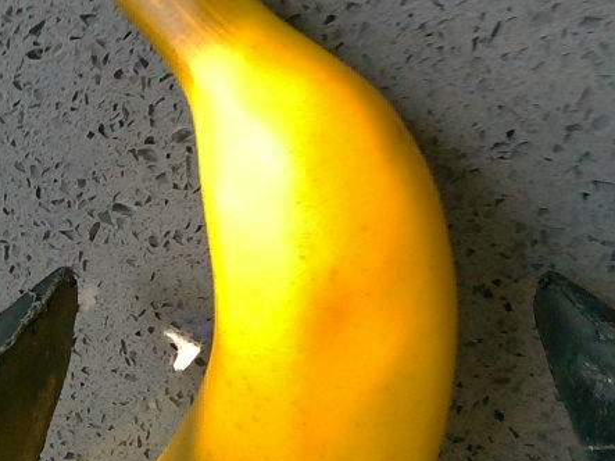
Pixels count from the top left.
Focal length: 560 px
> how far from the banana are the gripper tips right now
0.024 meters
